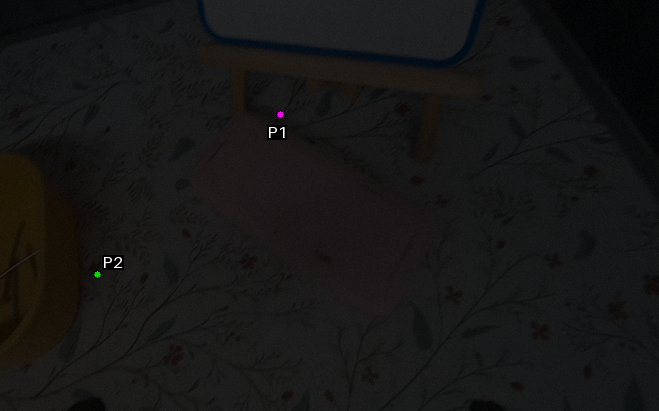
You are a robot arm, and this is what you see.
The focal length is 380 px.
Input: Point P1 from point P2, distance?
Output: 8.8 inches
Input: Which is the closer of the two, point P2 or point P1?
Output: Point P2
